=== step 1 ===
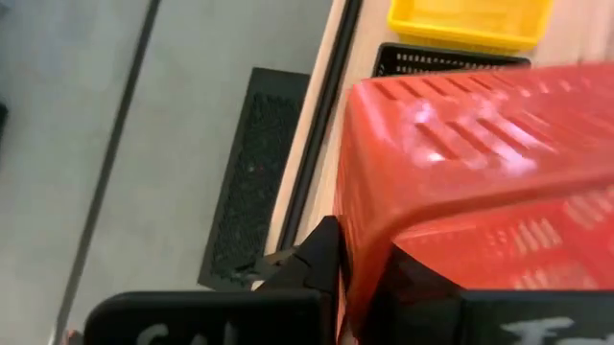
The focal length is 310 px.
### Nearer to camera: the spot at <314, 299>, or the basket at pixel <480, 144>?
the spot at <314, 299>

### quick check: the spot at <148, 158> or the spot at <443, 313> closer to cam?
the spot at <443, 313>

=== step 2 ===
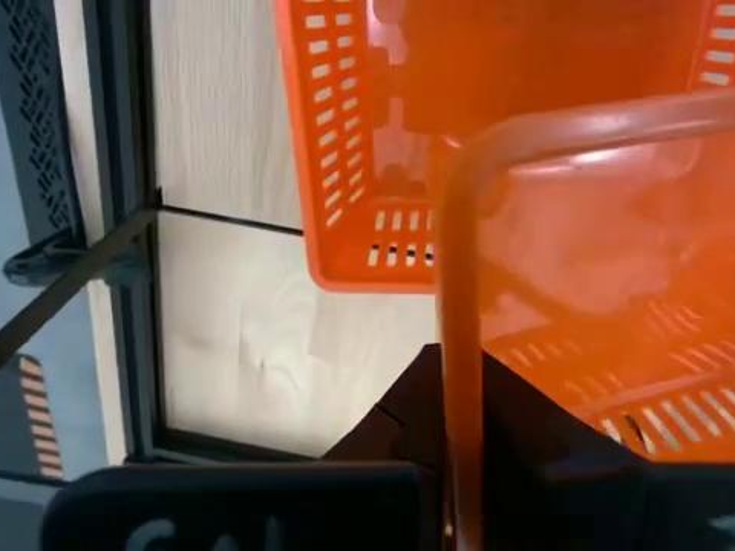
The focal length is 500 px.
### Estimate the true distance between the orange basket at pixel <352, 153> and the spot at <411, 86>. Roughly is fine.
around 0.04 meters

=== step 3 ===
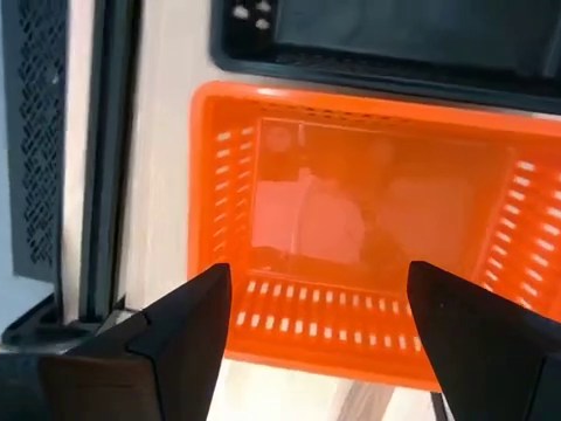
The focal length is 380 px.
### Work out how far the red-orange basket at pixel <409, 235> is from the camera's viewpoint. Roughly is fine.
around 0.22 meters

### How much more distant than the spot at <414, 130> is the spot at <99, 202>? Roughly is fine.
around 0.05 meters

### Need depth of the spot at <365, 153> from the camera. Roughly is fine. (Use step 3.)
around 0.21 meters

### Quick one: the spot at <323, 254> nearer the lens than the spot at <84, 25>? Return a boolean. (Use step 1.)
true

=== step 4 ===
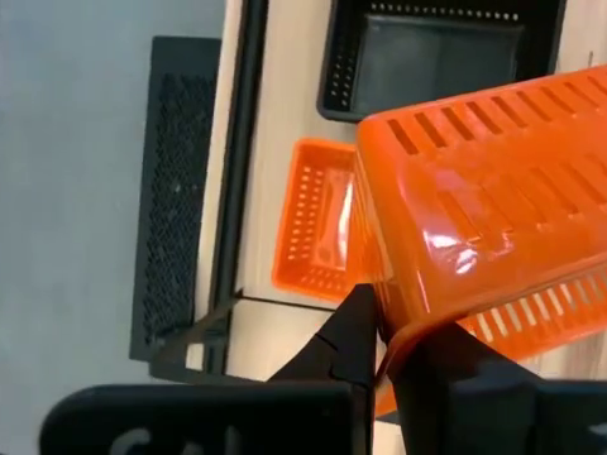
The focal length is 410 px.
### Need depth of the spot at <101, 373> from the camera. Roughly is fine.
around 1.54 meters

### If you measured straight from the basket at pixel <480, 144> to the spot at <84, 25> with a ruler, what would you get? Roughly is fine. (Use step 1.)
around 2.54 meters

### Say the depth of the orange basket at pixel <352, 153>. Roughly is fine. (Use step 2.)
around 0.21 meters

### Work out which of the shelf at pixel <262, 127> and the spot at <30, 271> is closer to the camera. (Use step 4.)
the shelf at pixel <262, 127>

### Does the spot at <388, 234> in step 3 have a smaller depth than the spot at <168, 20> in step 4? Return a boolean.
true

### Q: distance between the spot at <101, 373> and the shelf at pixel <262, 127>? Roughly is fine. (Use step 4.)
around 1.49 meters

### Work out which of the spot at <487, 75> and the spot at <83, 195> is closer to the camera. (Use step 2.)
the spot at <487, 75>

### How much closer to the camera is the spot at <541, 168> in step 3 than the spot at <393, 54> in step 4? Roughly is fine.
0.17 meters

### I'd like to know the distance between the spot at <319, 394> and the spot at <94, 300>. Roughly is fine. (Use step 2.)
around 0.15 meters

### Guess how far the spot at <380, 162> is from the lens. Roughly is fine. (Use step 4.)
around 0.09 meters

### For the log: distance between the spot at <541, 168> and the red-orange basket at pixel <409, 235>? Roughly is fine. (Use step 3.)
around 0.07 meters

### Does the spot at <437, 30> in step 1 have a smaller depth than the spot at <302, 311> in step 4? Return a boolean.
true

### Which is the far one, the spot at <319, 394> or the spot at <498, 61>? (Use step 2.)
the spot at <319, 394>

